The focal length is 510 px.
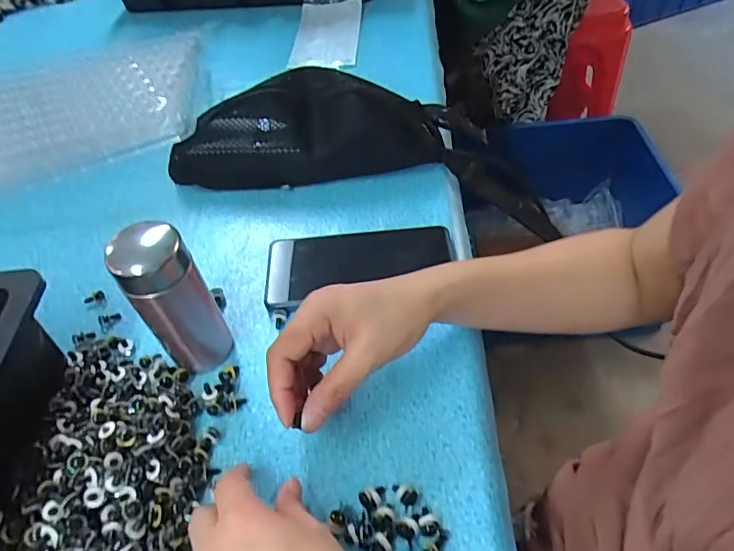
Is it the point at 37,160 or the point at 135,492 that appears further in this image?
the point at 37,160

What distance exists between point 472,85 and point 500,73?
9.5 cm

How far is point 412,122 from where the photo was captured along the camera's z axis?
0.542 m

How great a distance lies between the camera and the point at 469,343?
0.413 metres

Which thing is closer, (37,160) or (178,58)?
(37,160)

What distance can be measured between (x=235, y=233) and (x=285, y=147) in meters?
0.100

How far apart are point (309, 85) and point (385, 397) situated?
1.058 ft

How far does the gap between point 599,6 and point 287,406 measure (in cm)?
136.6

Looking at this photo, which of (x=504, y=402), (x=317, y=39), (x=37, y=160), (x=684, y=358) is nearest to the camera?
(x=684, y=358)

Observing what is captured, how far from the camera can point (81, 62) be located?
0.664 meters

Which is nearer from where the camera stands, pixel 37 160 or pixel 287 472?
pixel 287 472

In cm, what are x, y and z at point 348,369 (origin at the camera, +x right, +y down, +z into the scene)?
(-1.2, 6.0, 32.5)

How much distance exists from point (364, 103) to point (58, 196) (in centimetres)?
32.5

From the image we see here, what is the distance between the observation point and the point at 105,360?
419 millimetres

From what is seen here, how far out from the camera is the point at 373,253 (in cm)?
47.3

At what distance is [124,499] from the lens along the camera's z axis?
0.325 m

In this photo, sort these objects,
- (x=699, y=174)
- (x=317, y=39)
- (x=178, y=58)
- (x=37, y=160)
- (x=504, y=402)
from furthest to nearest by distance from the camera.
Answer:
(x=504, y=402) → (x=317, y=39) → (x=178, y=58) → (x=37, y=160) → (x=699, y=174)

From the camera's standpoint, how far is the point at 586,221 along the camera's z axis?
1494mm

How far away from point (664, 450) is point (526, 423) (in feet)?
2.829

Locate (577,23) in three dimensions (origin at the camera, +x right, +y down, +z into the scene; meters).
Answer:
(0.519, -0.620, 1.265)

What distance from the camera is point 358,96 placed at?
0.512 m

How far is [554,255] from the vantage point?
40.4 centimetres

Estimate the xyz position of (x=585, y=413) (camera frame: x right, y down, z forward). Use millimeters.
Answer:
(479, 303, 1127)
